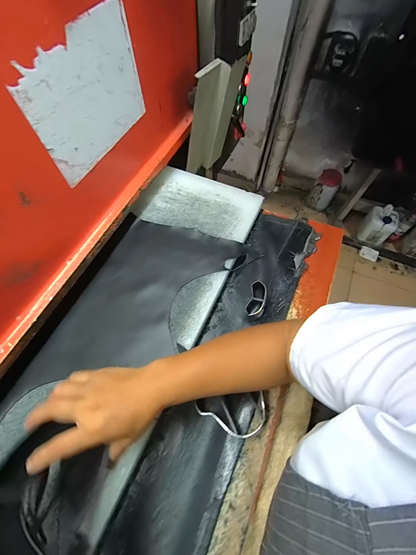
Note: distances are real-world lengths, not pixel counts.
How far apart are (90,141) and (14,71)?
13.6 centimetres

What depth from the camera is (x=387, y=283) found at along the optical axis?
5.649ft

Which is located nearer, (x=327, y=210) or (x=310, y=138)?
(x=310, y=138)

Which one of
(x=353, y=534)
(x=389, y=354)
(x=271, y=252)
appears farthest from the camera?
(x=271, y=252)

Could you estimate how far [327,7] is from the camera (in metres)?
1.067

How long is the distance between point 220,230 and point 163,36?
15.84 inches

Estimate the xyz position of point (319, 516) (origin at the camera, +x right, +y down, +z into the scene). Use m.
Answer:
(0.087, 0.187, 0.192)

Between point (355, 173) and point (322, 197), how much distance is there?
9.94 inches

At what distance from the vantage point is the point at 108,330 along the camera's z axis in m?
0.482

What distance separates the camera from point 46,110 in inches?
13.01

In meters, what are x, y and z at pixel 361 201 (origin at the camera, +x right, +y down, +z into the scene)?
(1.085, -0.539, 1.744)

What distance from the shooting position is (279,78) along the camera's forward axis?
1.369 meters

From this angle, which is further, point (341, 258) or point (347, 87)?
point (341, 258)

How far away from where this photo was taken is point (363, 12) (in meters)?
1.070

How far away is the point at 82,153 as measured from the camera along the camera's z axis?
40.8cm

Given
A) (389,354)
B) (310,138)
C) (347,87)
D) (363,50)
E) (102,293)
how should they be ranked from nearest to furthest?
(389,354), (102,293), (363,50), (347,87), (310,138)

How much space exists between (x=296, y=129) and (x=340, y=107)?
1.040 ft

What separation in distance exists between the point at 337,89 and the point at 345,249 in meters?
0.983

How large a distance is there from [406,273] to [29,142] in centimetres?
214.9

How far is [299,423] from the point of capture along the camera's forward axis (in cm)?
38.7

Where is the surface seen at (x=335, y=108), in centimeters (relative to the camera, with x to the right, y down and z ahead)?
(75.2, -99.6, 144.6)

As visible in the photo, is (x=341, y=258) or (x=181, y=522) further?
(x=341, y=258)

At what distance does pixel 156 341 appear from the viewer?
471mm
